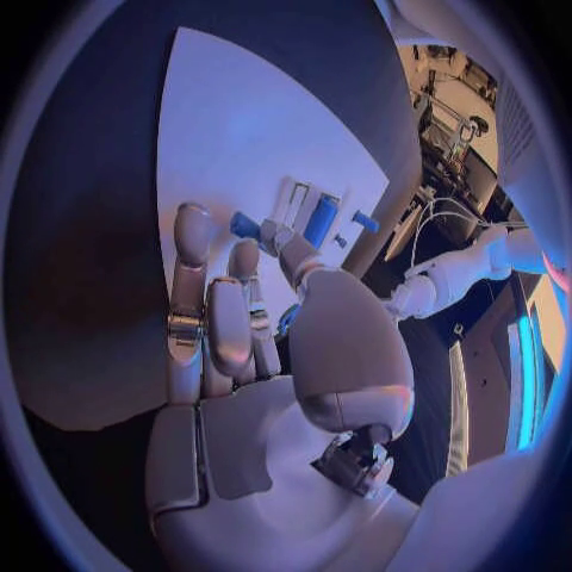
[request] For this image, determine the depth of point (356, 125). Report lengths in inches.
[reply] It's roughly 5.6in from the lens.
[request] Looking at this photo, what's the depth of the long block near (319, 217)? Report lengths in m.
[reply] 0.169m or so.
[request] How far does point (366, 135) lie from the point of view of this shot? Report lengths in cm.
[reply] Roughly 16.1cm.
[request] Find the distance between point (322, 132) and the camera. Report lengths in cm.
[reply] Roughly 12.9cm from the viewpoint.
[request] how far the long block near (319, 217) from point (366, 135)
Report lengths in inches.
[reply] Roughly 4.8in.
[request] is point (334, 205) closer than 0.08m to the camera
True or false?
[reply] false
